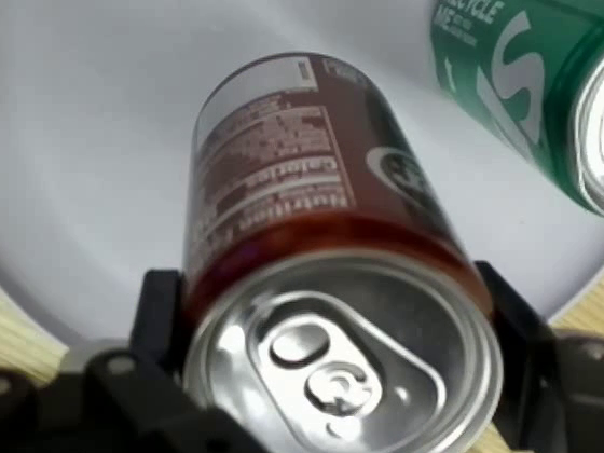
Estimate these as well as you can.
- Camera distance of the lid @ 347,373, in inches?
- Maybe 5.5 in.
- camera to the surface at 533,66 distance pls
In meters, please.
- The depth is 0.205 m.
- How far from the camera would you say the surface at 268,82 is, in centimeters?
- The camera is 18.7 cm from the surface at 268,82.
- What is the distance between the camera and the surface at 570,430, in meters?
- Depth: 0.106 m.
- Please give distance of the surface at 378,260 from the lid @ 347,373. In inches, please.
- I'd say 0.9 in.
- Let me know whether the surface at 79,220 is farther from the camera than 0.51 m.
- Nope.
